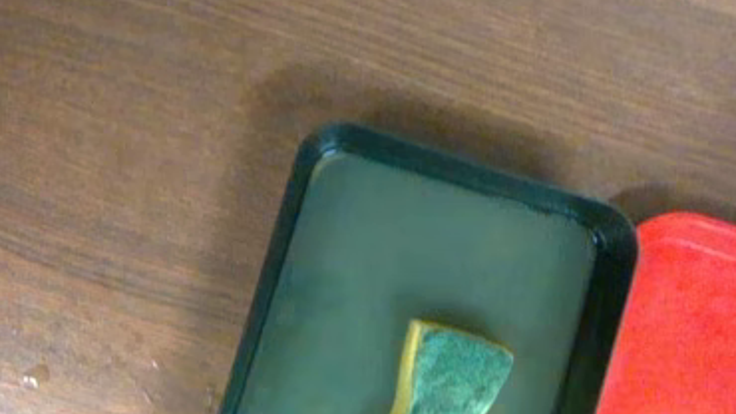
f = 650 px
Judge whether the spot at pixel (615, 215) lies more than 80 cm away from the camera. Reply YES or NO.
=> NO
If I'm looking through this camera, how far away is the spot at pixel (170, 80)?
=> 37.8 cm
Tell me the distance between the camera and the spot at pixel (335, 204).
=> 37.2 cm
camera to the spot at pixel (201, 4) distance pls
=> 38.6 cm
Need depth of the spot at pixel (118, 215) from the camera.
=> 36.5 cm
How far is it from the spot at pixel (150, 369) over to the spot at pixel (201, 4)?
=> 21.3 cm
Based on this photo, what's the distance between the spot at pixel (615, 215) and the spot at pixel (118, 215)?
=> 27.5 cm
